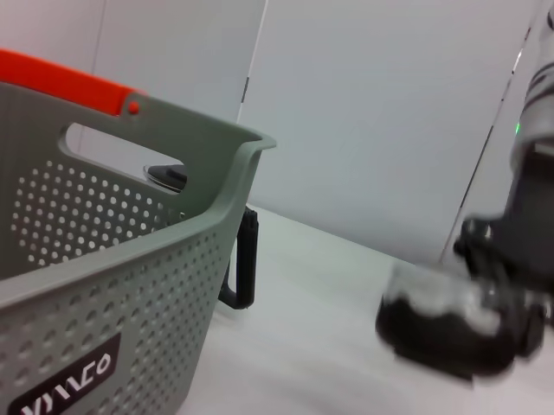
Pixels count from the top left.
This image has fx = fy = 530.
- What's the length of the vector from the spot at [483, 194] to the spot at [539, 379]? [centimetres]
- 30.6 centimetres
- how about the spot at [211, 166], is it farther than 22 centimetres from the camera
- Yes
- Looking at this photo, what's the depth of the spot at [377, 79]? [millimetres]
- 792 millimetres
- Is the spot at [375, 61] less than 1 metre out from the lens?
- Yes
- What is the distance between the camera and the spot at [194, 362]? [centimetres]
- 33.7 centimetres
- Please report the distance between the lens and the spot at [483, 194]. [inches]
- 30.6 inches
